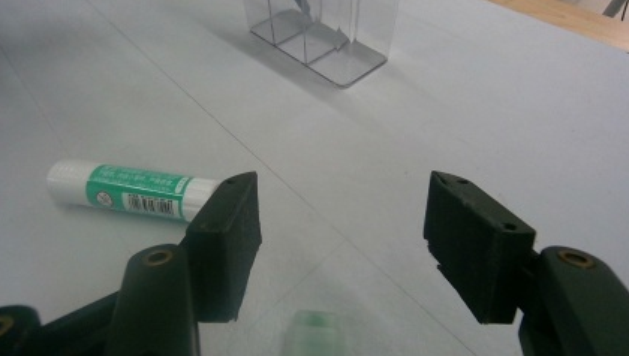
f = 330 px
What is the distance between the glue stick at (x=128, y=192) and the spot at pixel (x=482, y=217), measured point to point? About 168 mm
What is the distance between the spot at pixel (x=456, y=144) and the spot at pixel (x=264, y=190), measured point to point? About 131 mm
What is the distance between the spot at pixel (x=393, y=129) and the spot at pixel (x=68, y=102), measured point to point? About 249 mm
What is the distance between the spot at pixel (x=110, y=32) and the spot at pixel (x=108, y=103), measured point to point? About 112 mm
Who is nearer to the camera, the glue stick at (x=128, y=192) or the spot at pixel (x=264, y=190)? The glue stick at (x=128, y=192)
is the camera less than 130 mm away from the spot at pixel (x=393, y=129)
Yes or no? No
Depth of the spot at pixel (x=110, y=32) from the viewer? About 311 mm
